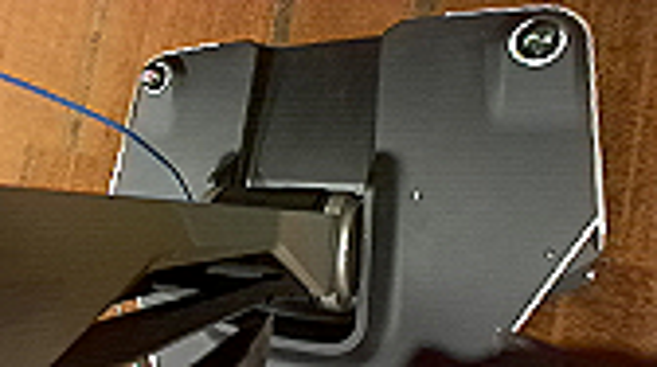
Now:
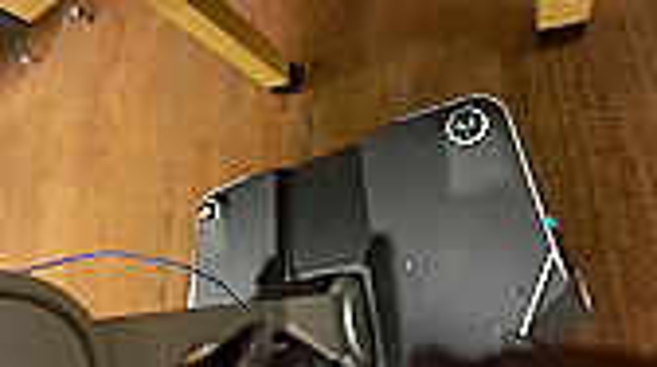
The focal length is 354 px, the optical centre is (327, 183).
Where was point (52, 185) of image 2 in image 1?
out of view
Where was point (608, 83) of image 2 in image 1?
out of view
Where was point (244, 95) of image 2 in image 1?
out of view
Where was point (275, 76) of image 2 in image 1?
out of view
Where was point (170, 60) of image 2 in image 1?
out of view
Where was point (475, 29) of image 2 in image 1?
out of view
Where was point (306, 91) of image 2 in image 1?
out of view
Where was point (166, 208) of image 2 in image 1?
[93, 29]
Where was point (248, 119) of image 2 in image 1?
out of view
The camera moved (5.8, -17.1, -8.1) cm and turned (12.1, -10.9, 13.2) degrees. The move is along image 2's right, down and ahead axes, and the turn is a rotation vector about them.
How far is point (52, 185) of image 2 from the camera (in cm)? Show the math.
Same point in image 1: out of view, so can't triangulate
Estimated depth ≈ 191.2 cm
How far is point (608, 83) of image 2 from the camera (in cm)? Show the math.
Same point in image 1: out of view, so can't triangulate
Estimated depth ≈ 66.4 cm
